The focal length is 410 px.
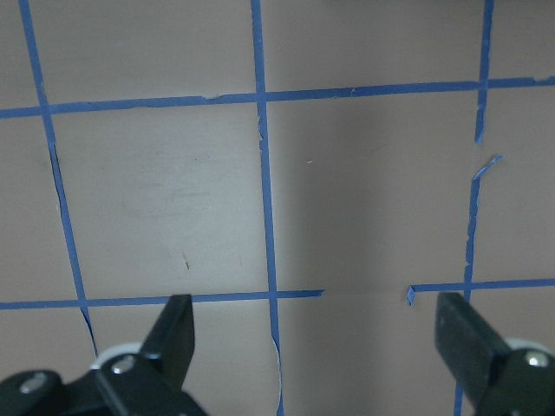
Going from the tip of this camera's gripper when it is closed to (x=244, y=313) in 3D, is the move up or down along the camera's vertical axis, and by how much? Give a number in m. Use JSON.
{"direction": "down", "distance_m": 0.095}

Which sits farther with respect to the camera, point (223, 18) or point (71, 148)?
point (71, 148)

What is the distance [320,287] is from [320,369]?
11.7 cm

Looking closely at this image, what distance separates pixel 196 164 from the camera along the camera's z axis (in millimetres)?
456

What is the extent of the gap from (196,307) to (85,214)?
172 mm

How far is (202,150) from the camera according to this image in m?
0.452

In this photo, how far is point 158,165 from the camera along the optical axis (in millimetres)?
457

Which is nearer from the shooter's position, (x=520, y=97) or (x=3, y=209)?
(x=520, y=97)

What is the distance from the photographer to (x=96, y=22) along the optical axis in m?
0.419

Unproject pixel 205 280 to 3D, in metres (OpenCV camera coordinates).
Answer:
(-0.097, 0.090, 0.494)

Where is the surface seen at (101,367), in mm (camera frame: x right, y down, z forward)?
(-45, 39, 98)

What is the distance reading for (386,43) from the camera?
423 millimetres

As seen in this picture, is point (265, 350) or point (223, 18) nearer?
point (223, 18)

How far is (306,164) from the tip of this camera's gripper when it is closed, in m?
0.309

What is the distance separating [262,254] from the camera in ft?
1.590

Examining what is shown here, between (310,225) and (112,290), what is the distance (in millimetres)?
256

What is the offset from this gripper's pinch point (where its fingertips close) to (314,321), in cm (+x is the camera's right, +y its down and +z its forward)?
(2.6, 10.5, 34.8)

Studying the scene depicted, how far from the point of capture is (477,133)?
44.6 cm

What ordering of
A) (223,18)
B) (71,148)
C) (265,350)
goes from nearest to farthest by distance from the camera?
1. (223,18)
2. (71,148)
3. (265,350)

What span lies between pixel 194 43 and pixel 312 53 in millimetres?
124

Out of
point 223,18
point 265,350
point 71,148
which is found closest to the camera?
point 223,18

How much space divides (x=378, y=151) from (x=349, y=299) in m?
0.184

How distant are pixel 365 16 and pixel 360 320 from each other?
1.149 feet

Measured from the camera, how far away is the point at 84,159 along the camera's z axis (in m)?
0.456

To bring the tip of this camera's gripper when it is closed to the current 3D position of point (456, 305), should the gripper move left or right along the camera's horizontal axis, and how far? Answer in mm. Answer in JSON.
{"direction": "right", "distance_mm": 44}

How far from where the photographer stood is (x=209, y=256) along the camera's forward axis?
485mm

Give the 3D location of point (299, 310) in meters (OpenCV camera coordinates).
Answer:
(0.019, 0.130, 0.504)
